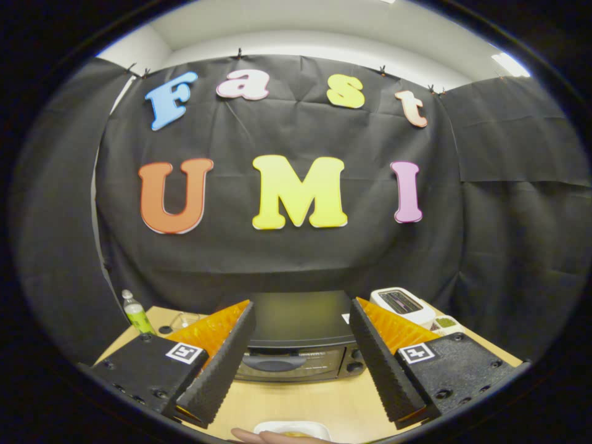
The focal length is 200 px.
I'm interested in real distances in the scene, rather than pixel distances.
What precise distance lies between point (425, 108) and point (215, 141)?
1.155 meters

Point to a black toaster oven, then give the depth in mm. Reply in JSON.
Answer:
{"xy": [300, 345], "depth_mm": 280}

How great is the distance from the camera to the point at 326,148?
75.5 centimetres

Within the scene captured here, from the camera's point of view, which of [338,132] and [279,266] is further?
[338,132]

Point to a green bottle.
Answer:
[137, 313]

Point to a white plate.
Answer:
(292, 428)

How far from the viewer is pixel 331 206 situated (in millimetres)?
730

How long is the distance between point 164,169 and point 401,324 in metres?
0.836

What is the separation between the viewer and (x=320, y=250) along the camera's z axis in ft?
2.301

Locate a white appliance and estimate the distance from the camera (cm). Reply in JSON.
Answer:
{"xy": [402, 305], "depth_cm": 42.1}

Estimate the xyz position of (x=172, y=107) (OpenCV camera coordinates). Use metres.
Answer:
(-0.550, -0.585, 0.620)

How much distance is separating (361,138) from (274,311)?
816mm

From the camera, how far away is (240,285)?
652 millimetres

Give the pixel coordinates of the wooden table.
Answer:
(300, 401)

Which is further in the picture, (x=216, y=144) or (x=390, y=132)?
(x=390, y=132)

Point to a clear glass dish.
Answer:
(185, 319)

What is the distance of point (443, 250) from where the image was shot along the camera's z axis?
0.802 meters

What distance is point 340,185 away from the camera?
0.747 m

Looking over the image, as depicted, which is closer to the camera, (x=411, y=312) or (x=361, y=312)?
(x=361, y=312)

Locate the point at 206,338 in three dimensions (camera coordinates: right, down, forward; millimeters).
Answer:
(-49, 70, 83)

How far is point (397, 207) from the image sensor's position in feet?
2.480

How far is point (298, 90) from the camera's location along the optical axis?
731mm

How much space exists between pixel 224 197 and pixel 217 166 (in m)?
0.139
